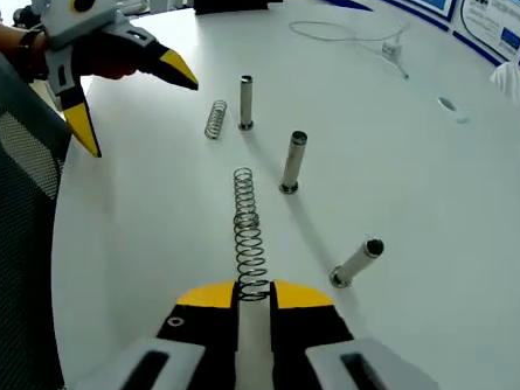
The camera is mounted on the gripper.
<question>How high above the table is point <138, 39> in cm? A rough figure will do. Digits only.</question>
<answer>10</answer>
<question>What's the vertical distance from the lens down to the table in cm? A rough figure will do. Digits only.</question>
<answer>17</answer>
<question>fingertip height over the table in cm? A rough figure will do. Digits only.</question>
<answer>3</answer>
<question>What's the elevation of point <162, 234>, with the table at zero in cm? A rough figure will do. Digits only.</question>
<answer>0</answer>
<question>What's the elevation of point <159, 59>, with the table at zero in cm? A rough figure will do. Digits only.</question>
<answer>8</answer>
